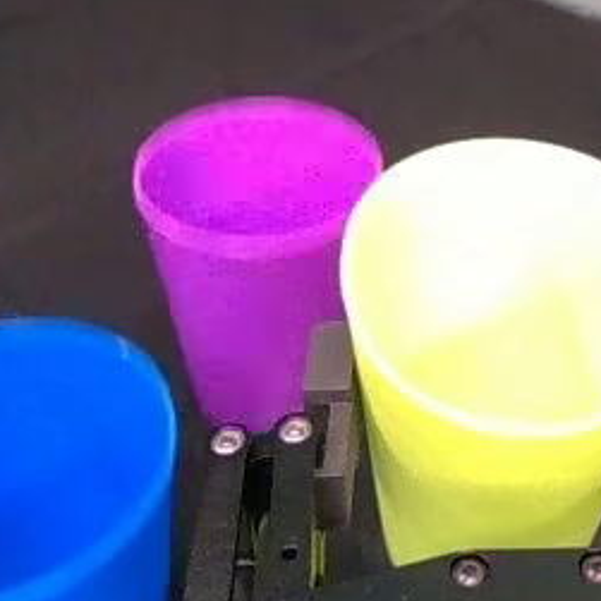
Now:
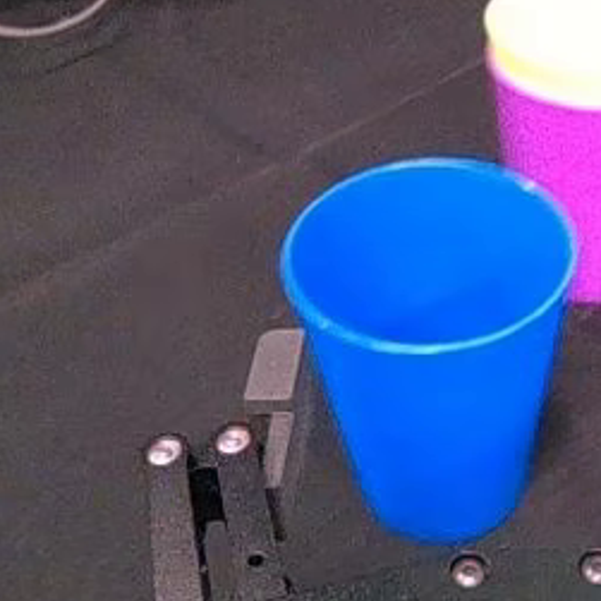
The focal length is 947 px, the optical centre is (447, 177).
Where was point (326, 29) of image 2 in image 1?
[25, 99]
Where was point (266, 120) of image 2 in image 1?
out of view
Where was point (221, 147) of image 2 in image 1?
out of view
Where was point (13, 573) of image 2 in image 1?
out of view
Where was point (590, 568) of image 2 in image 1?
on the gripper
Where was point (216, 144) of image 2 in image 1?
out of view
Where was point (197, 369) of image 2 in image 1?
out of view
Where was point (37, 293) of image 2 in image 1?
out of view
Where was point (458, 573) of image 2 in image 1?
on the gripper
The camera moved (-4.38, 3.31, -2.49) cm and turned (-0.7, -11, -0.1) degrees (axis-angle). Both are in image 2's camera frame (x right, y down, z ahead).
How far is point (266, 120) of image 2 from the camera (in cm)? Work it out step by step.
In image 1: out of view, so can't triangulate
Depth ≈ 40.1 cm
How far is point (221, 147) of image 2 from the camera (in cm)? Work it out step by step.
In image 1: out of view, so can't triangulate
Depth ≈ 38.6 cm
